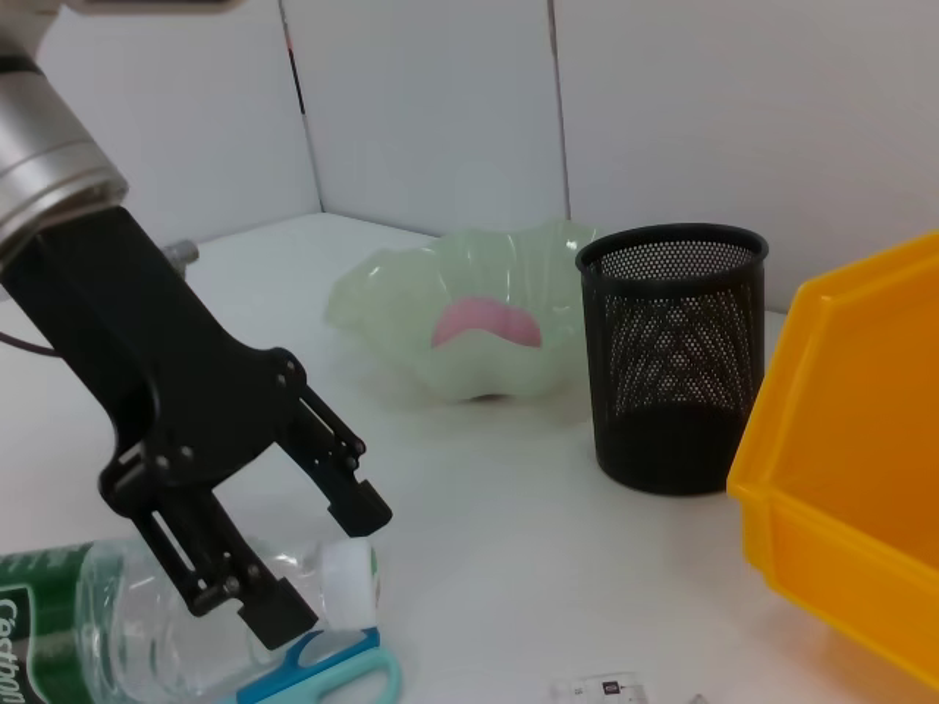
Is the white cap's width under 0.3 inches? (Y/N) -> N
